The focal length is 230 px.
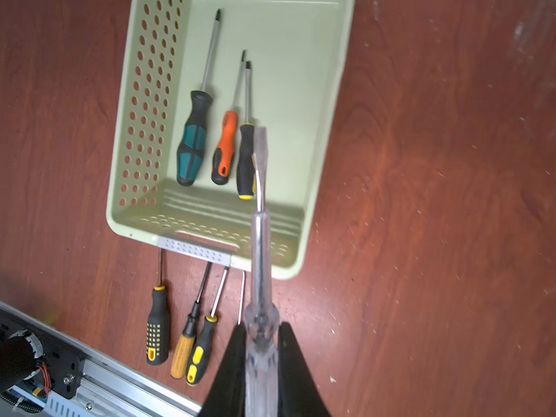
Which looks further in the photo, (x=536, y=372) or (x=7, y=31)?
(x=7, y=31)

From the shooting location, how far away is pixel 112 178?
24.0 centimetres

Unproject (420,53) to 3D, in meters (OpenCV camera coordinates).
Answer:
(0.156, -0.158, 0.262)

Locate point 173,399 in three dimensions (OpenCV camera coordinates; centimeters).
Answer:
(-14.8, 25.2, 32.7)

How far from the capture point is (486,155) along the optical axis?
0.844ft

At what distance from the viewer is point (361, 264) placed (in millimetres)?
280

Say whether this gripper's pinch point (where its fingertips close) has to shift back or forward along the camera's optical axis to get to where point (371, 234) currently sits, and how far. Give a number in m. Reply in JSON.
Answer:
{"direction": "forward", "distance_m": 0.181}

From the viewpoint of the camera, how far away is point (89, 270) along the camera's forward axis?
341 millimetres

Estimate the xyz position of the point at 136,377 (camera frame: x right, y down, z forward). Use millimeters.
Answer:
(-208, 231, 335)

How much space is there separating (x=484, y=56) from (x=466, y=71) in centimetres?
2.1

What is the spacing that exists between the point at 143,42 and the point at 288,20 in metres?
0.167

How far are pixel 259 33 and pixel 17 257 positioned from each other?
0.493 m

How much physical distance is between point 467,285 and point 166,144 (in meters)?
0.391

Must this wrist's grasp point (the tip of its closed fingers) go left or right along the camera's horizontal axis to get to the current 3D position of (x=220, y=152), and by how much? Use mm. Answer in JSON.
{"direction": "left", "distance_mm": 66}

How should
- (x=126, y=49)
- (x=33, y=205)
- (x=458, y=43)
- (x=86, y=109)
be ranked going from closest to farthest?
(x=126, y=49), (x=458, y=43), (x=86, y=109), (x=33, y=205)

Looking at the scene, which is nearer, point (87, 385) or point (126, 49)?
point (126, 49)

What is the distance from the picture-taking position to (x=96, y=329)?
34.5 cm

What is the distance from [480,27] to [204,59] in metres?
0.310

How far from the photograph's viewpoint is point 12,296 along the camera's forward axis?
366 mm

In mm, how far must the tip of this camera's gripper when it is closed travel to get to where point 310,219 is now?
122

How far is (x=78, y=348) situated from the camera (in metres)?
0.351

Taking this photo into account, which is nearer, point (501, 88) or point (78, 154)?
point (501, 88)

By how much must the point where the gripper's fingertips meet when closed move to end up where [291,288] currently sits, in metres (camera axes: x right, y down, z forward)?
(0.019, 0.043, 0.198)

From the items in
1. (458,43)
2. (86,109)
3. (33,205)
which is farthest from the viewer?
(33,205)

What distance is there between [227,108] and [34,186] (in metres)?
0.336

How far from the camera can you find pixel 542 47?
0.246 m

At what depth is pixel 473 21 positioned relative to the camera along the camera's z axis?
25.4cm
